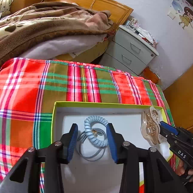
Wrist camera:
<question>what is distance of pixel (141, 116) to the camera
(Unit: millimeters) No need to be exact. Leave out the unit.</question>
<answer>205</answer>
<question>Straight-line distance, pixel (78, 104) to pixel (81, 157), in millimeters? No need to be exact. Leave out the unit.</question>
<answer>78</answer>
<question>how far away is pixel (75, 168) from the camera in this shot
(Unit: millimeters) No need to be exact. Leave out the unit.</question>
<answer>99</answer>
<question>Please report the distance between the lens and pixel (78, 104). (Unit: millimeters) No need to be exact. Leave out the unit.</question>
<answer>129</answer>
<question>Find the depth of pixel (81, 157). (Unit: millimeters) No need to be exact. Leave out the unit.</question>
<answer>112</answer>
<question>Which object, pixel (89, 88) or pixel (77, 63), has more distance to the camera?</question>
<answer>pixel (77, 63)</answer>
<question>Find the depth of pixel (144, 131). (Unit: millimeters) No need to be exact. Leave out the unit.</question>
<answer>177</answer>
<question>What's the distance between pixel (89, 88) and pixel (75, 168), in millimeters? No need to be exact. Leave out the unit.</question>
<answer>145</answer>
